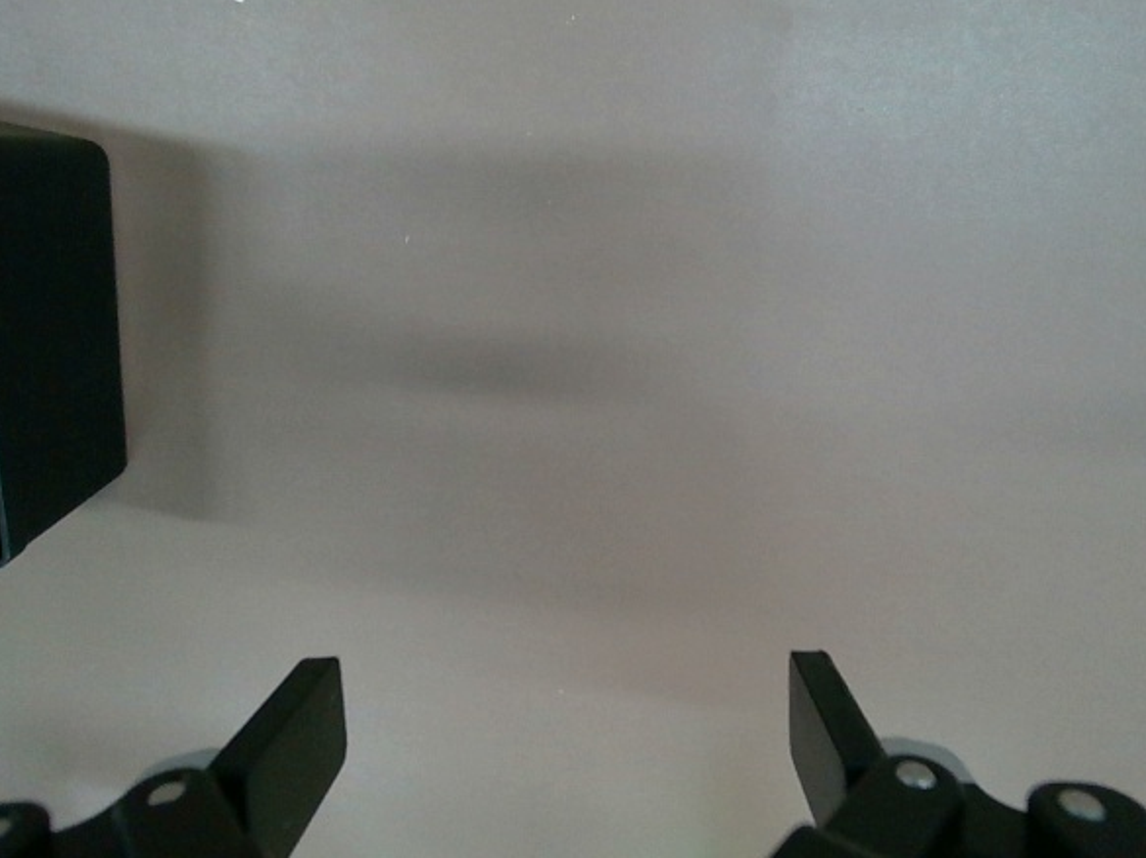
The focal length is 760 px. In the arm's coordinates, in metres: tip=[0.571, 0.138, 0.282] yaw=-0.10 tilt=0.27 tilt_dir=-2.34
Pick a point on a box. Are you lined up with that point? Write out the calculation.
Box: pixel (46, 351)
Where the gripper would land: (677, 338)
Gap right in the image ≈ -0.346 m
Gap up in the image ≈ -0.002 m
Image right, in the arm's axes = (cos(yaw), sin(yaw)) = (cos(-0.10), sin(-0.10)) = (0.995, -0.100)
Image up, in the arm's axes = (-sin(yaw), cos(yaw)) = (0.100, 0.995)
Move = gap right * image right + gap up * image up = -0.346 * (0.995, -0.100) + (-0.002) * (0.100, 0.995) = (-0.344, 0.033) m
Goal = tip + move = (0.571, 0.138) + (-0.344, 0.033) = (0.227, 0.171) m
Length of the move = sqrt((-0.344)^2 + 0.033^2) = 0.346 m
Lined up (within 0.02 m)? 0.346 >= 0.02, so no
